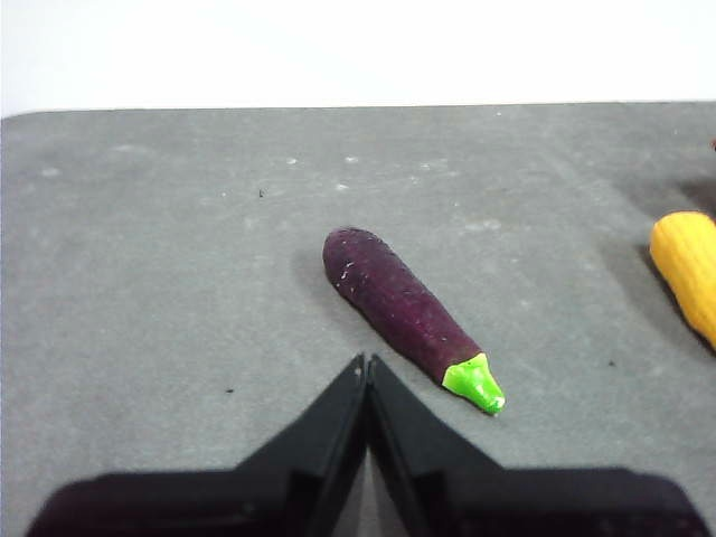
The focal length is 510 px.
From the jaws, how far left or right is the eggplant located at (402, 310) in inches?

right 0.8

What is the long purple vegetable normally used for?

Cooking and eating

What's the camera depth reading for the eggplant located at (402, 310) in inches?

11.2

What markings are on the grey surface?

Small dark specks and pale smudges

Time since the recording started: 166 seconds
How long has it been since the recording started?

It has been 166 seconds since the recording started.

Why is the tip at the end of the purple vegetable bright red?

The tip of the purple vegetable is bright green, not red.

